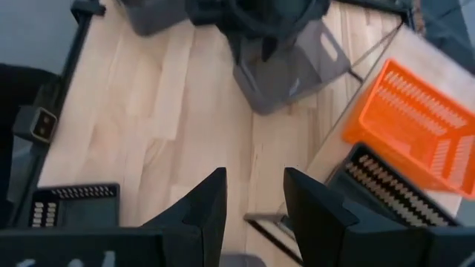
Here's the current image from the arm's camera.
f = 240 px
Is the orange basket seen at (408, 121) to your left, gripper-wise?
no
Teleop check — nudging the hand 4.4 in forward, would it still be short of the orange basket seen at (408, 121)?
yes
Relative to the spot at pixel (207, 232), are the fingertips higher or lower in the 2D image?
higher
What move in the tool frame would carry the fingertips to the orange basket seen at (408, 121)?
right: 9.7 in / down: 2.0 in / forward: 9.7 in
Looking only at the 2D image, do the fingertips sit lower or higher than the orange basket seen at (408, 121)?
lower
